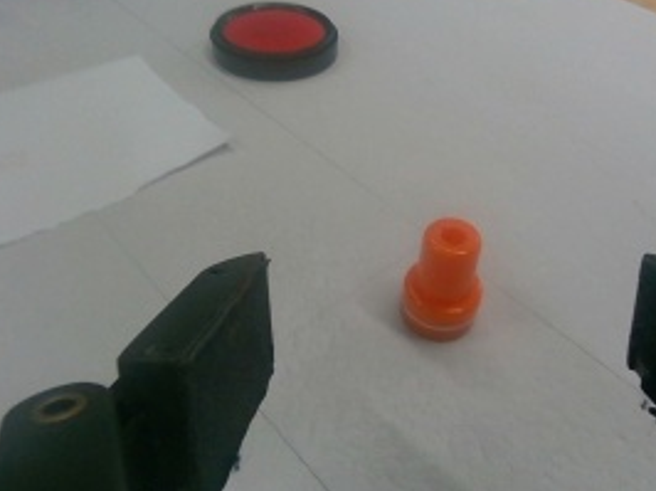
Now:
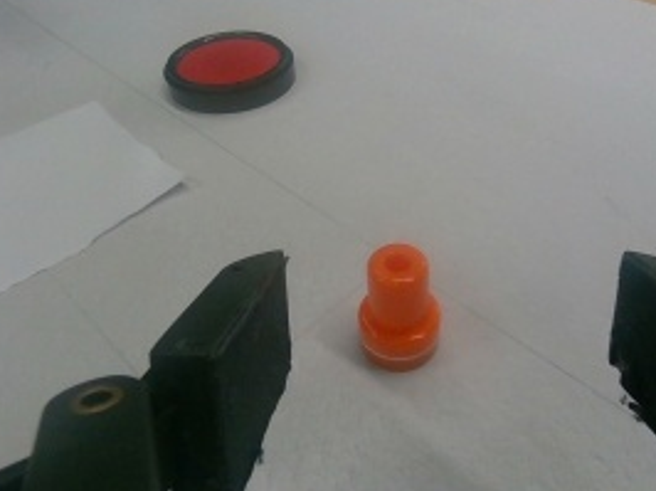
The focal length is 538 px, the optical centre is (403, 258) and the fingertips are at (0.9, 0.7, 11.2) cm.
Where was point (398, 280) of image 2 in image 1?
[452, 251]
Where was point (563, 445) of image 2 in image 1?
[589, 423]
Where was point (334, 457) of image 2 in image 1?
[374, 413]
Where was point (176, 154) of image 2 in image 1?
[220, 115]
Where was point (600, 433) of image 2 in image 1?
[624, 415]
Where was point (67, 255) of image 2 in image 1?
[113, 200]
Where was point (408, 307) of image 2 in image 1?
[456, 279]
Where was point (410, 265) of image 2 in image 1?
[465, 238]
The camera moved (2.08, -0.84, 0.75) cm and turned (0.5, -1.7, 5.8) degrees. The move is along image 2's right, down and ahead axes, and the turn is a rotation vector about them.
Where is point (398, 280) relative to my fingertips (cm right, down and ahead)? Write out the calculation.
Match in image 1: (452, 251)
Lens distortion: small
With the camera's turn undone = (452, 251) rotated by (-0.5, 1.7, -5.8) degrees = (467, 250)
Shift in x = 467 - 398 = 69 px
Pixels from centre = 467 - 403 = 64 px
Depth = (focal length * move right - pixels from centre * move ahead) / shift = (538 * 2.08 - 64 * 0.75) / 69 = (1119.04 - 48) / 69 = 1071.04 / 69 = 15.5 cm
Right of the camera = (x - centre x) * depth / focal length = (398 - 403) * 15.5 / 538 = -0.1 cm
Down from the camera = (y - centre y) * depth / focal length = (280 - 258) * 15.5 / 538 = 0.6 cm
Offset = (right, down, depth) - fingertips = (-0.1, 0.6, 15.5) - (0.9, 0.7, 11.2) = (-1.0, -0.1, 4.3) cm
Would the fingertips close on that exact spot? no
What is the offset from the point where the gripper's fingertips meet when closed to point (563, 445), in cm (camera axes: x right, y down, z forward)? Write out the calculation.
Match in image 1: (589, 423)
Lens distortion: small
With the camera's turn undone = (589, 423) rotated by (-0.5, 1.7, -5.8) degrees = (624, 409)
Shift in x = 624 - 563 = 61 px
Pixels from centre = 624 - 403 = 221 px
Depth = (focal length * move right - pixels from centre * move ahead) / shift = (538 * 2.08 - 221 * 0.75) / 61 = (1119.04 - 165.75) / 61 = 953.29 / 61 = 15.6 cm
Right of the camera = (x - centre x) * depth / focal length = (563 - 403) * 15.6 / 538 = 4.6 cm
Down from the camera = (y - centre y) * depth / focal length = (445 - 258) * 15.6 / 538 = 5.4 cm
Offset = (right, down, depth) - fingertips = (4.6, 5.4, 15.6) - (0.9, 0.7, 11.2) = (3.7, 4.7, 4.4) cm
Would the fingertips close on that exact spot? no
